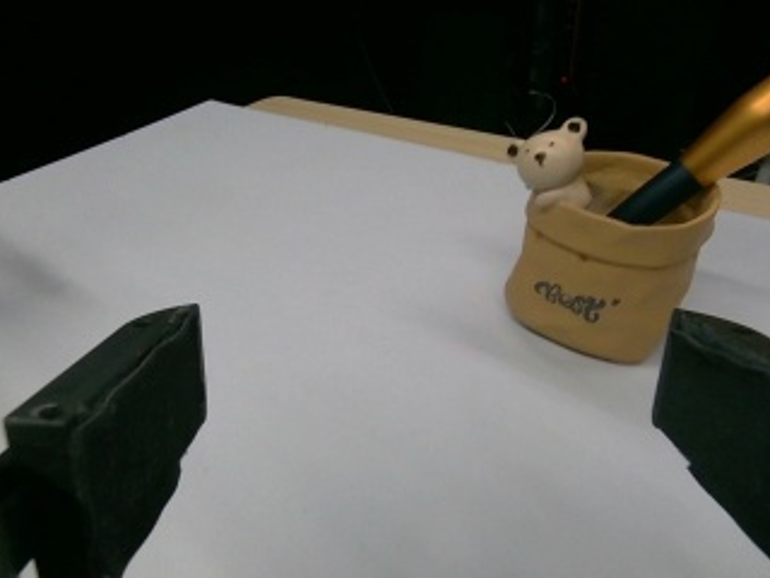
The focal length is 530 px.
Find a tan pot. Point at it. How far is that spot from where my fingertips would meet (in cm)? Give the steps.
Where the fingertips would meet: pixel (418, 319), depth ~ 11.2 cm
Tan pot: pixel (602, 270), depth ~ 22.0 cm
Forward = object depth - fingertip depth = 22.0 - 11.2 = 10.8 cm
Right of the fingertips ~ 8.6 cm
Down from the fingertips ~ -1.4 cm
Total distance = sqrt(forward**2 + right**2 + down**2) = sqrt(10.8**2 + 8.6**2 + (-1.4)**2) = 13.9 cm
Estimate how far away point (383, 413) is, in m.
0.240
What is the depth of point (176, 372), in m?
0.079
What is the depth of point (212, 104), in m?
0.640
